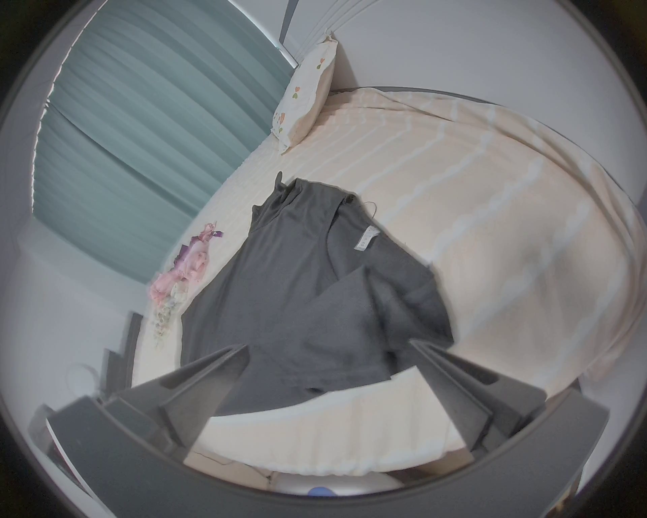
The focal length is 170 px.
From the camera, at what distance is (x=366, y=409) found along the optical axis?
0.12 metres

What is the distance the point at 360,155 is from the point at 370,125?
0.409 feet

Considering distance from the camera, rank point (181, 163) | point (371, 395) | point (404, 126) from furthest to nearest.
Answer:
point (181, 163) > point (404, 126) > point (371, 395)

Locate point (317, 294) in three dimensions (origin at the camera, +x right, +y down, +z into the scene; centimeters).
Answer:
(-0.7, 4.4, 21.1)

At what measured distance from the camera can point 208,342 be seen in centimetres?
31.0

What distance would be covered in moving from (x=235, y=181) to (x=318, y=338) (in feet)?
3.21

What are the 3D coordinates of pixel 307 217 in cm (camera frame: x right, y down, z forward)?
(-2.5, -6.8, 28.3)

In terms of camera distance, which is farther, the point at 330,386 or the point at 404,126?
the point at 404,126

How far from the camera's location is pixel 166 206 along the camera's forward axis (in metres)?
1.33

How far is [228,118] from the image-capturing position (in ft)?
3.47

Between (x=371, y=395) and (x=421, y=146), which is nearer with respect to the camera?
(x=371, y=395)

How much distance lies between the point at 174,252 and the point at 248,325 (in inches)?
60.98

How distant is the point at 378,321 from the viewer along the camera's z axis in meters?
0.15

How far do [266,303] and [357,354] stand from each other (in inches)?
6.43

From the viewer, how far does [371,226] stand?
0.21 m

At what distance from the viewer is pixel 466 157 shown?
0.17 meters

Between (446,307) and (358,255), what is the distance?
0.11m

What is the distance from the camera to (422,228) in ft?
0.57

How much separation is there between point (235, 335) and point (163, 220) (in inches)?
76.90

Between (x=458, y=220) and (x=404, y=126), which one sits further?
(x=404, y=126)

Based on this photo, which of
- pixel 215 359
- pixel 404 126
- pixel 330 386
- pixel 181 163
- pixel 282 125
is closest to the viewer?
pixel 215 359

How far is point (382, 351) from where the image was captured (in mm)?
137

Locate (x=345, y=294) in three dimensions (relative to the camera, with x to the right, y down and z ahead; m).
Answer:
(0.024, 0.038, 0.185)
